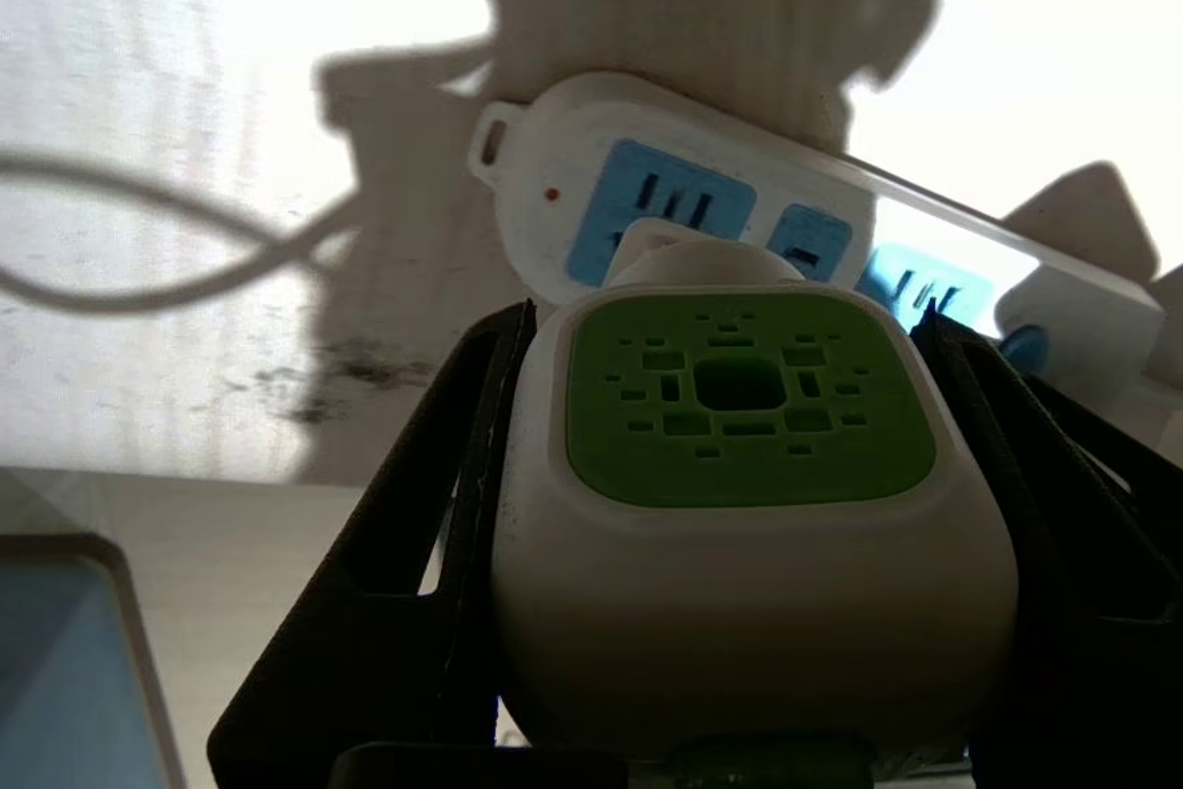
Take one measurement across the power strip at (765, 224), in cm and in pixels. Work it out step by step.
True span ≈ 17.9 cm
Edges: (470, 164), (1157, 305)
Span in pixels = √((1157 - 470)² + (305 - 164)²) = 701 px
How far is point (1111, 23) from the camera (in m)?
0.21
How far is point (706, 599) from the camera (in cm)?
7.1
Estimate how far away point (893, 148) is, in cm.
21.8
